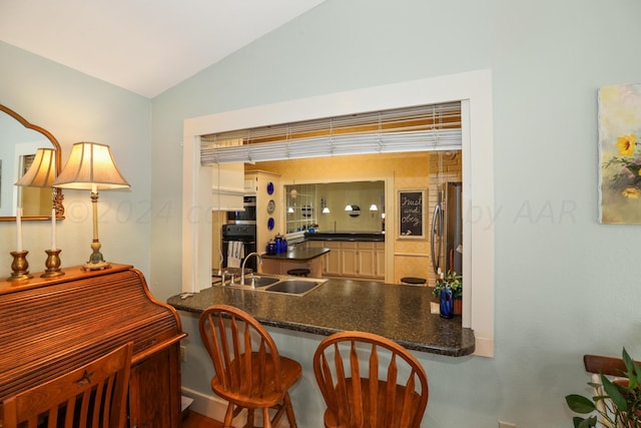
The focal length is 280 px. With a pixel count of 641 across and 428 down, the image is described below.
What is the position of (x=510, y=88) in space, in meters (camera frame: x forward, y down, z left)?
(1.36, -0.61, -0.92)

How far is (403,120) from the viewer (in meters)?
1.60

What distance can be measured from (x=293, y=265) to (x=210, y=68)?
2911 mm

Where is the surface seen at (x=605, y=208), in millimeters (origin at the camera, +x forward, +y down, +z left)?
(1218, -22, -1237)

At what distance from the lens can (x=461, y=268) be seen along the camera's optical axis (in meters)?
1.65

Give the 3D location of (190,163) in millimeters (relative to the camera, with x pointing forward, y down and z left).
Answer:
(2090, -373, 966)

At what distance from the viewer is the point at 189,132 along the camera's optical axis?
2.10 m

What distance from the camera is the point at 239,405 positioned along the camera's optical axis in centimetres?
136

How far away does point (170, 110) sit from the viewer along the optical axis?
2.20 m

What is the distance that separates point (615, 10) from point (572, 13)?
0.50ft

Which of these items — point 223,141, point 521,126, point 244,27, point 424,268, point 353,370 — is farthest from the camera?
point 424,268

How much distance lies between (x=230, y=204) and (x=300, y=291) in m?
0.97

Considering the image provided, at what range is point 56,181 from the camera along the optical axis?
1.50m

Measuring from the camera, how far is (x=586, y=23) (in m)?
1.25

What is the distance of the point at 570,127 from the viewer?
1.27 metres

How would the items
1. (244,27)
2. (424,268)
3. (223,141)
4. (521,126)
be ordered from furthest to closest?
(424,268)
(223,141)
(244,27)
(521,126)

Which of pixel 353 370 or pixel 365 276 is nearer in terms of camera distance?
pixel 353 370

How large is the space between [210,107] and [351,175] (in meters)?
3.29

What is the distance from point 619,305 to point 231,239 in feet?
14.3

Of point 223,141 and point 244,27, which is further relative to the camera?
point 223,141

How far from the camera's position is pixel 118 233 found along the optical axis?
2064 millimetres

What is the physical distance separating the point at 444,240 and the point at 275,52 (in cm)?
175
